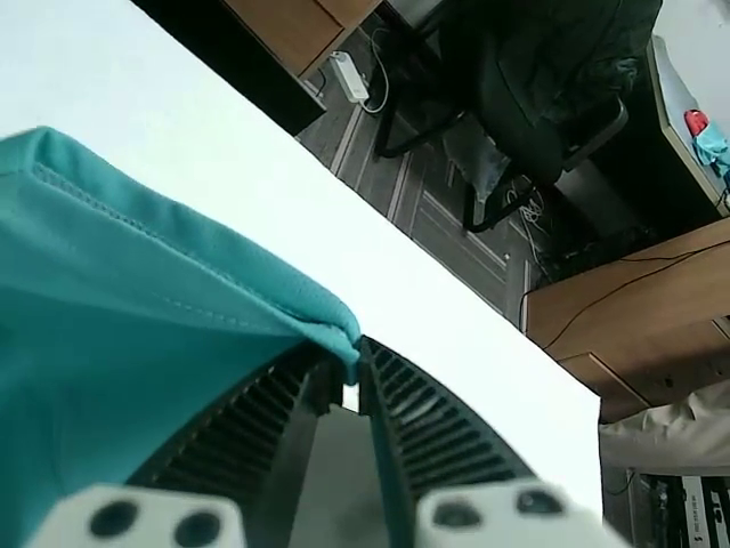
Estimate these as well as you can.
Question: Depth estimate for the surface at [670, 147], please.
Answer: Approximately 5.7 ft.

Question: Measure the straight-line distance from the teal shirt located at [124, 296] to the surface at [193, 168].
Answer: Best guess: 0.7 ft.

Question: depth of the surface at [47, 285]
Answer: The camera is 0.5 ft from the surface at [47, 285].

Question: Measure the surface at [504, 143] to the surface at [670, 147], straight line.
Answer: About 2.2 ft.

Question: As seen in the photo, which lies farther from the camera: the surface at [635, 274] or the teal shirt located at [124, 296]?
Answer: Probably the surface at [635, 274].

